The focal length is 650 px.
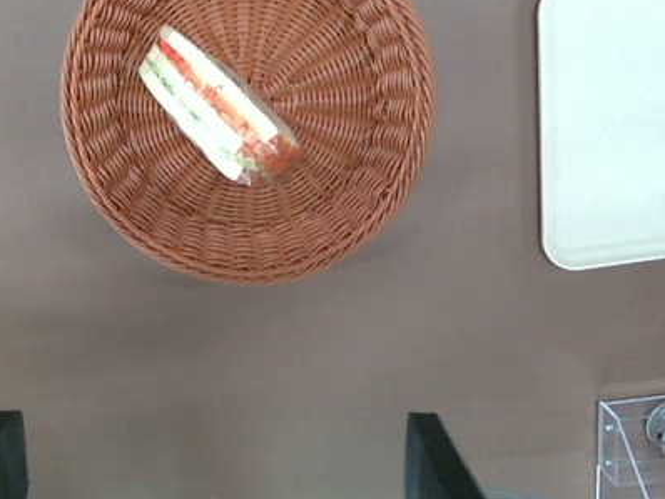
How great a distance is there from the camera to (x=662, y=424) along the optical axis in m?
0.675

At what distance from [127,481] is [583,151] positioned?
0.547 metres

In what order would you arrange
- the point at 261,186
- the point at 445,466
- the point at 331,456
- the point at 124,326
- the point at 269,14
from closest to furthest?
the point at 445,466 → the point at 269,14 → the point at 261,186 → the point at 124,326 → the point at 331,456

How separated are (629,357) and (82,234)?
1.774 ft

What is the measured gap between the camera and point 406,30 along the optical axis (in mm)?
492

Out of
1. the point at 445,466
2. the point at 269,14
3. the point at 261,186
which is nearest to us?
the point at 445,466

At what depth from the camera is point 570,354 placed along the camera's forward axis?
0.666m

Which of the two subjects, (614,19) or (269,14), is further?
(614,19)

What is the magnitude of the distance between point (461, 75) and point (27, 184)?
0.394 meters

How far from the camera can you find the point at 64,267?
0.579m

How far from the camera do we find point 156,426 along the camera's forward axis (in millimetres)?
642

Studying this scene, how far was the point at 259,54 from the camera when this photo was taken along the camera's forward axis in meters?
0.525

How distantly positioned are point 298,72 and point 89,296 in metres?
0.282

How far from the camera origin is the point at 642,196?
619 millimetres

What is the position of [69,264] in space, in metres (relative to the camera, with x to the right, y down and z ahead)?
(-0.243, 0.014, 0.579)

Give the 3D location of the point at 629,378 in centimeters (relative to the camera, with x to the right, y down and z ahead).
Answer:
(29.2, 12.7, 68.1)

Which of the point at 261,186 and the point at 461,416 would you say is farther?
the point at 461,416

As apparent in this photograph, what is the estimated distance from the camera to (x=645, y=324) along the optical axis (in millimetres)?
664

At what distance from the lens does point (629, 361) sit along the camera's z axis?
26.56 inches

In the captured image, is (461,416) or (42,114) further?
(461,416)

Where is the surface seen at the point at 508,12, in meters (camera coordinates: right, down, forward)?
(0.148, -0.201, 0.554)

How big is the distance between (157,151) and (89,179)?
0.218 feet

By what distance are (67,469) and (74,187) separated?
0.297m
